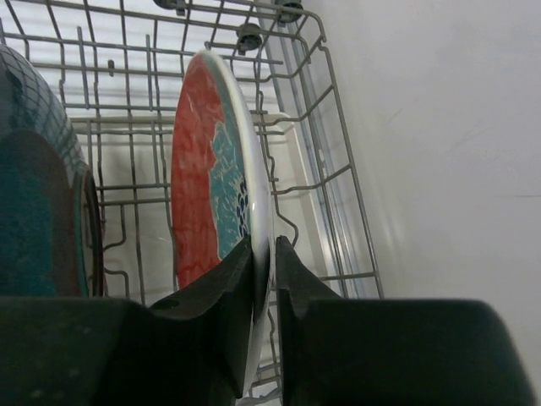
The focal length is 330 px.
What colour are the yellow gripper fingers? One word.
Black.
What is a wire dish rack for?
It holds dishes upright while they are washed or dried.
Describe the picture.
A black gripper holds the edge of a red and blue patterned plate standing in a grey wire rack, with other dishes to the left and a pale surface to the right.
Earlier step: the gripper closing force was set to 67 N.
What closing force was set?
The closing force was set to 67 N.
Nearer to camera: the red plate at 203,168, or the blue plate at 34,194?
The blue plate is closest.
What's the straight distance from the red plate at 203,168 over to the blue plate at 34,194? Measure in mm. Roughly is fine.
Roughly 109 mm in a straight line.
